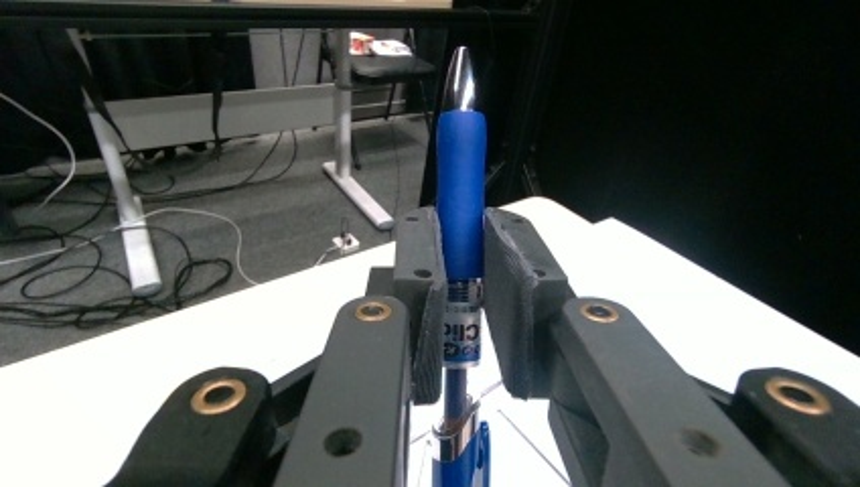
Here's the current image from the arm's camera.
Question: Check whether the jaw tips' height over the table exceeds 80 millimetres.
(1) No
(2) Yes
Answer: (2)

